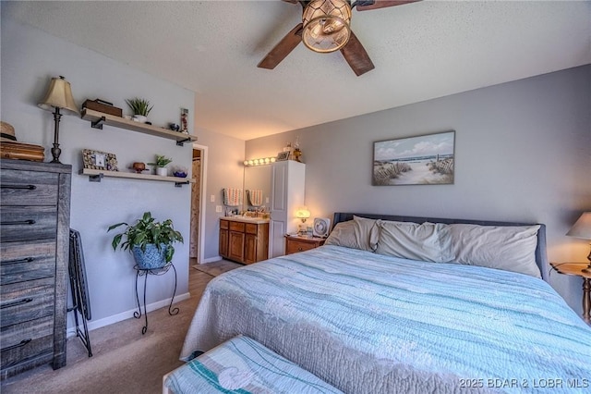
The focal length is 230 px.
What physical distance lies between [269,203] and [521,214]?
10.9ft

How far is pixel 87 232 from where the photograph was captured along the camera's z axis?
6.78 ft

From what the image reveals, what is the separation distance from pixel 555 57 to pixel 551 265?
185 centimetres

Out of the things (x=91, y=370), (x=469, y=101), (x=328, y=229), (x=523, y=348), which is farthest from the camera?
(x=328, y=229)

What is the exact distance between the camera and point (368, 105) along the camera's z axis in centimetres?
305

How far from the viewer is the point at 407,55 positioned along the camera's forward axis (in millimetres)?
2000

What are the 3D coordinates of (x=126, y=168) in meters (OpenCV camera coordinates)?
(-1.74, -0.29, 2.32)

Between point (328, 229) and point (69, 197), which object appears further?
point (328, 229)

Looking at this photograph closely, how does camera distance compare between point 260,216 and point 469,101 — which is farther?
point 260,216

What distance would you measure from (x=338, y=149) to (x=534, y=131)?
84.8 inches

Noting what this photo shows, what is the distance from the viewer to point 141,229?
206cm

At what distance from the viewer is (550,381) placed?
73 centimetres

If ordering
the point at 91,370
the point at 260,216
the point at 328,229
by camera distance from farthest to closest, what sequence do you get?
1. the point at 260,216
2. the point at 328,229
3. the point at 91,370

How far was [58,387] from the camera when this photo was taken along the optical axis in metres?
1.45

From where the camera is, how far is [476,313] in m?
1.14

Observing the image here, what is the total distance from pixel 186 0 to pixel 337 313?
216 cm

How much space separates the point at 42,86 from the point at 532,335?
3585 millimetres

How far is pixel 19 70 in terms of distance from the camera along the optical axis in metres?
1.78

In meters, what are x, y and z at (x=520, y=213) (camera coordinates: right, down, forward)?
(2.28, 0.16, 2.29)

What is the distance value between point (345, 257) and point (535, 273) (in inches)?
60.4

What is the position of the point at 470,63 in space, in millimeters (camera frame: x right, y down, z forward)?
(1616, -1232, 2084)

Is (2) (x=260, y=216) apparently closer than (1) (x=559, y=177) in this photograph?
No

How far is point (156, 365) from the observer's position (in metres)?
1.66
